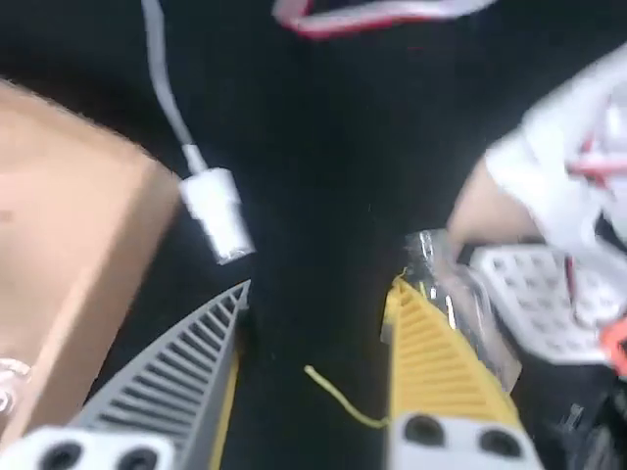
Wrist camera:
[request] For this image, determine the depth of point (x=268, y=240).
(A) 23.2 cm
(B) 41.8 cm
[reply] (A) 23.2 cm
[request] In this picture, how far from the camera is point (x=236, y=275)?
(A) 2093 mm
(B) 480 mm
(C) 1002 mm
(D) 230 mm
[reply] (D) 230 mm
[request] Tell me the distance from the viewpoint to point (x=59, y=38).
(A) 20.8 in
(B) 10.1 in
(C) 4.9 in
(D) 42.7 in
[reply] (B) 10.1 in
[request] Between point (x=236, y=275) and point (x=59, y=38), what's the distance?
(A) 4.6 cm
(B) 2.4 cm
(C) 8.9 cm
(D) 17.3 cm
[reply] (D) 17.3 cm
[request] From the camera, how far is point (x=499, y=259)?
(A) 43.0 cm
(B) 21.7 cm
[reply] (B) 21.7 cm
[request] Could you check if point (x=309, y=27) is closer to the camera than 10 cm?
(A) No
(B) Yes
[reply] (A) No
